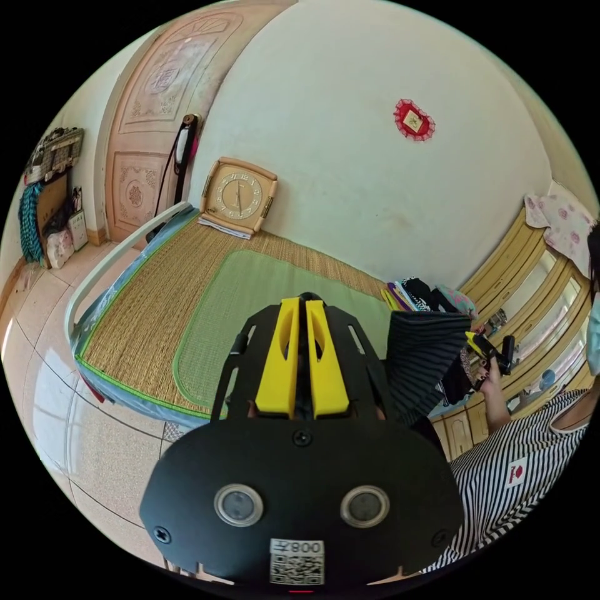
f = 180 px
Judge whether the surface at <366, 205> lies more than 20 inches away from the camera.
Yes.
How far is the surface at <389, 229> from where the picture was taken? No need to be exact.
It's 126 centimetres away.
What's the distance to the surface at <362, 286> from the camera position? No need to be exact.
139 centimetres from the camera.
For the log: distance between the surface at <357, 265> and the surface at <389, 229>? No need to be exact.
The distance is about 42 centimetres.
